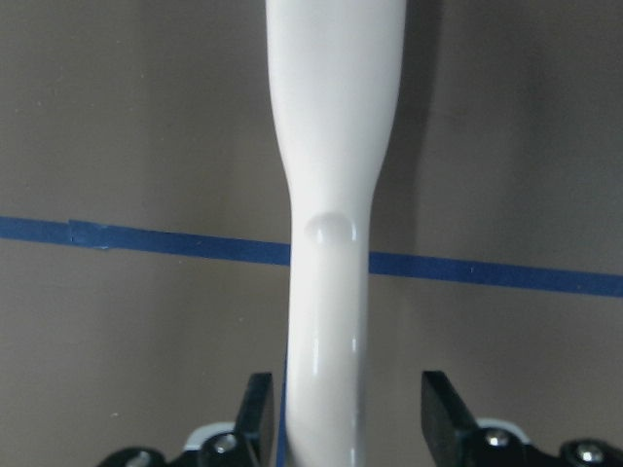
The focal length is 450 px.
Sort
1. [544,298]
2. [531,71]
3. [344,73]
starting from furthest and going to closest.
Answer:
[544,298] > [531,71] > [344,73]

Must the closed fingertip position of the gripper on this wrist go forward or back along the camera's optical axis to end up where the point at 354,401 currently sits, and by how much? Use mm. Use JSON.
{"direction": "back", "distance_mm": 30}

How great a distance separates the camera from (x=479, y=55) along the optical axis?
172 millimetres

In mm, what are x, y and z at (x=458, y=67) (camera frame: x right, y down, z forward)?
(54, -63, 173)

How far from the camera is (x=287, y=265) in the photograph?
0.634 feet

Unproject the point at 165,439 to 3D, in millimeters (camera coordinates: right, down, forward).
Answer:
(-73, 101, 217)

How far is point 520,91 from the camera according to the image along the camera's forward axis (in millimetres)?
175

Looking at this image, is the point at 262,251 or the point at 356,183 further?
the point at 262,251

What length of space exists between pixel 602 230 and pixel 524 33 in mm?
87

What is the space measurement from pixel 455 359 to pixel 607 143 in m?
0.110

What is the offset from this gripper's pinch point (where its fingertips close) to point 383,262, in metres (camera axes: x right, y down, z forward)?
(0.017, -0.046, 0.033)

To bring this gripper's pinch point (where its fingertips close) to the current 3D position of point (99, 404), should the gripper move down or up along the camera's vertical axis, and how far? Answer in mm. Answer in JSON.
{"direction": "down", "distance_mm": 23}

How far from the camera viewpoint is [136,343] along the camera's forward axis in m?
0.205

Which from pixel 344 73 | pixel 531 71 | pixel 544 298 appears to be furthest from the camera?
pixel 544 298

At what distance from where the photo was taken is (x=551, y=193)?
0.184 metres

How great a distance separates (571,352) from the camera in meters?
0.201

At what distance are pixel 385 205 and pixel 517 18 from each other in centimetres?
8.5

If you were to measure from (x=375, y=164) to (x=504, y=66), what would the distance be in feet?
0.272

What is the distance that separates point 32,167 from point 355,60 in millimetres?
146

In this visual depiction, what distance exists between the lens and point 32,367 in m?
0.209

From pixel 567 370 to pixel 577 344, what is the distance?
0.043 feet

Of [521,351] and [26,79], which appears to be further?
[521,351]

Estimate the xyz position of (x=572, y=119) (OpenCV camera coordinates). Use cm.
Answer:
(10.1, -4.4, 17.7)

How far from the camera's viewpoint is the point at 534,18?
0.168 meters

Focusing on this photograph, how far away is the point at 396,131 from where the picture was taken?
0.179 m

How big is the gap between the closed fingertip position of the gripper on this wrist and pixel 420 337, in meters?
0.055

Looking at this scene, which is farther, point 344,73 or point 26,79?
point 26,79
